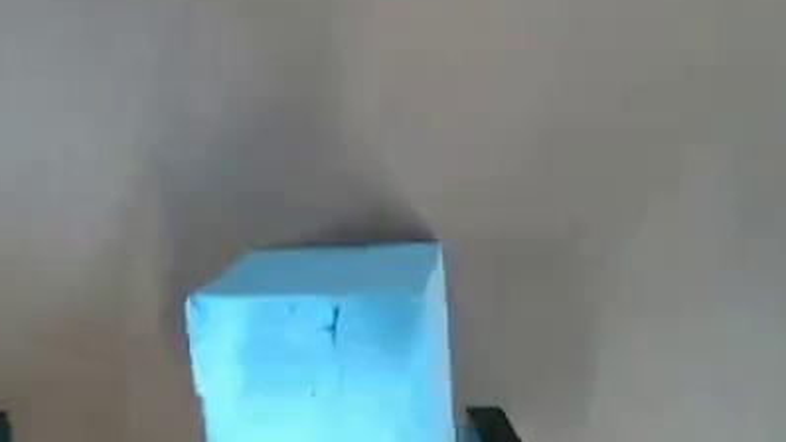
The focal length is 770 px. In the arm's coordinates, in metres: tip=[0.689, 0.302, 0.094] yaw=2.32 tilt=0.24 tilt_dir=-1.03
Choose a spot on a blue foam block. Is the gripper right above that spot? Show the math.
Blue foam block: at (324, 391)
Spot straight below the gripper: (280, 365)
Error right in the picture ≈ 0.010 m
Error up in the picture ≈ -0.005 m
Picture right, in the arm's axes = (cos(yaw), sin(yaw)) = (cos(2.32), sin(2.32)) = (-0.681, 0.732)
Picture up, in the arm's axes = (-sin(yaw), cos(yaw)) = (-0.732, -0.681)
Move = error right × picture right + error up × picture up = 0.010 × (-0.681, 0.732) + (-0.005) × (-0.732, -0.681) = (-0.003, 0.011) m
New position = tip + move = (0.689, 0.302) + (-0.003, 0.011) = (0.686, 0.313) m
Distance to move = √((-0.003)² + 0.011²) = 0.011 m
Lined up (within 0.02 m)? 0.011 < 0.02, so yes
